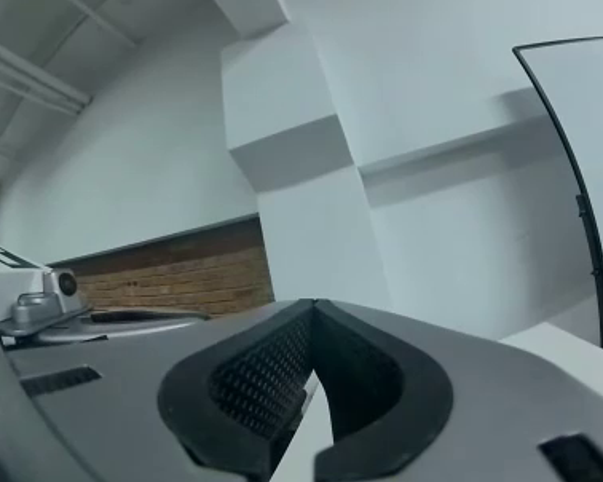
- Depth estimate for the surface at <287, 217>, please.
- Maybe 88.0 centimeters.
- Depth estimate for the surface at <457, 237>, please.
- Maybe 84.5 centimeters.
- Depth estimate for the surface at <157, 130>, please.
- Maybe 118.6 centimeters.
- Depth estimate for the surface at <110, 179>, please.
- Maybe 132.1 centimeters.
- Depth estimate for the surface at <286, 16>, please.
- Maybe 68.5 centimeters.
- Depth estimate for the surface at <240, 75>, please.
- Maybe 77.1 centimeters.
